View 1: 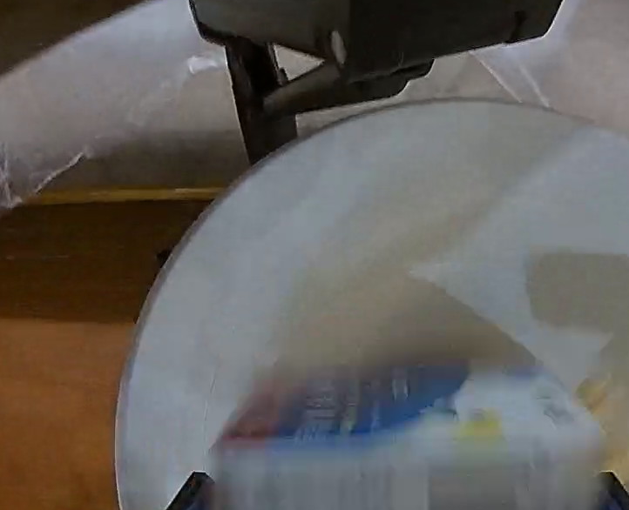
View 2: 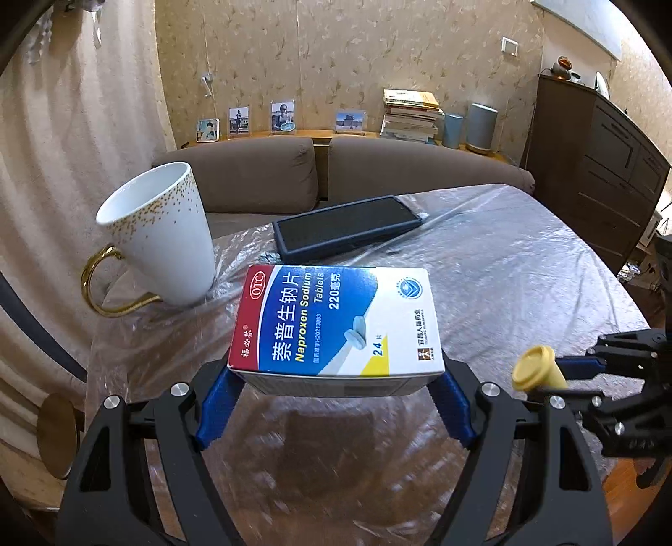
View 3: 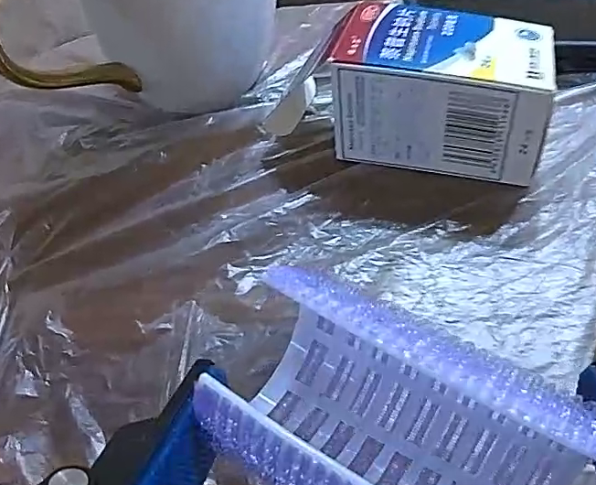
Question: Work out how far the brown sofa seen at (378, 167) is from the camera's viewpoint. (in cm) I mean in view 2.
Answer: Approx. 99.1 centimetres.

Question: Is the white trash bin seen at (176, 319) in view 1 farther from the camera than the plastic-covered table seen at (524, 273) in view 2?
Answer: No.

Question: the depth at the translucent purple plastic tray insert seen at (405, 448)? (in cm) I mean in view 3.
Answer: Approx. 8.2 centimetres.

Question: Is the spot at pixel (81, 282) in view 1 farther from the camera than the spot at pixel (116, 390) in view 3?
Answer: Yes.

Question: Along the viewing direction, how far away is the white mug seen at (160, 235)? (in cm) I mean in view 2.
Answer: Approx. 15.3 centimetres.

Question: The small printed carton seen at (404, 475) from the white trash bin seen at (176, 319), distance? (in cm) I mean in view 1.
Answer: Approx. 9.5 centimetres.

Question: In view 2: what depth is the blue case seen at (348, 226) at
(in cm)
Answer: Approx. 27.1 centimetres.

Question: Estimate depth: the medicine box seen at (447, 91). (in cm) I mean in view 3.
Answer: Approx. 17.6 centimetres.

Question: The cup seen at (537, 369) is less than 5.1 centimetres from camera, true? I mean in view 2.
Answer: No.

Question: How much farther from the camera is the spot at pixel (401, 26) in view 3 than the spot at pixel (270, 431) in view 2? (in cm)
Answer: 4.7 centimetres.

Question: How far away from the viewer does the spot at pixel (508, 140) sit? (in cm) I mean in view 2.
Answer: Approx. 102.4 centimetres.

